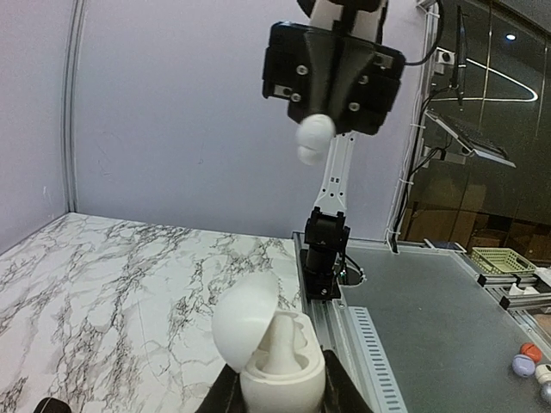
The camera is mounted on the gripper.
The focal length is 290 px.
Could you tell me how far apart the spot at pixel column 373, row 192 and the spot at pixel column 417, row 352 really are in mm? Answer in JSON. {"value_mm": 484}
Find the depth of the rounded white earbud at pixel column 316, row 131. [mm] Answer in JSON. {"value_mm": 130}
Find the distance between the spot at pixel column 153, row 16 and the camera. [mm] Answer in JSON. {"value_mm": 624}
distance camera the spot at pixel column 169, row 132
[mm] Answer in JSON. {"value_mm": 736}
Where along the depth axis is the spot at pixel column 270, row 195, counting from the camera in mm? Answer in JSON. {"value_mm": 795}
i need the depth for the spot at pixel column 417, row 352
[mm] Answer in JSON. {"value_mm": 413}
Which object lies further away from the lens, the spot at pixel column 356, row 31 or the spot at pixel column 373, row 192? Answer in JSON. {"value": "spot at pixel column 373, row 192"}
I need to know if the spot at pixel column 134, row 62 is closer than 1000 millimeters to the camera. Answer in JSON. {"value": true}
